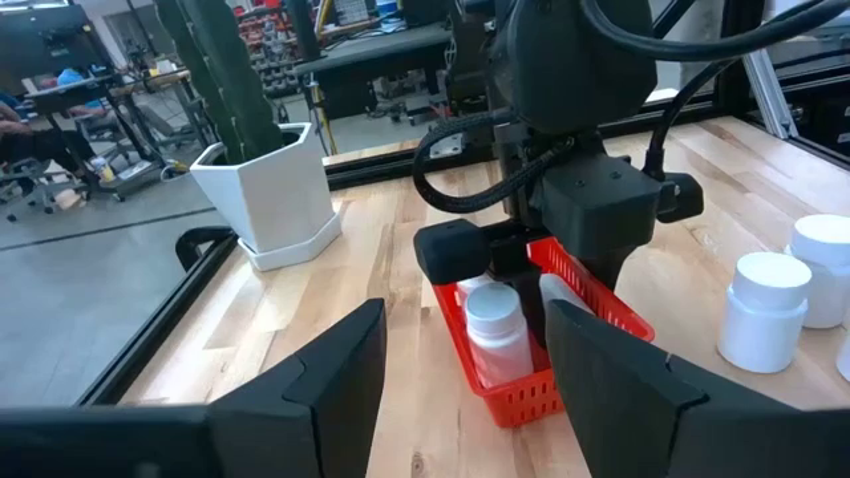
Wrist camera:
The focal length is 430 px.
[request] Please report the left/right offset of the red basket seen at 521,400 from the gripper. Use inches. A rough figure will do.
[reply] right by 2
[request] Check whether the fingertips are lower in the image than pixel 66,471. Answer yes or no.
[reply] No.
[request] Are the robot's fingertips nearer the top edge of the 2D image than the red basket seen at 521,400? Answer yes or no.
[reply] Yes.
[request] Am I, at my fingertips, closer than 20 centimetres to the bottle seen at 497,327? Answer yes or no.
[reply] Yes.
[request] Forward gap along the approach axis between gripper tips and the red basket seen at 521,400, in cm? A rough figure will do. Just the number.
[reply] 12
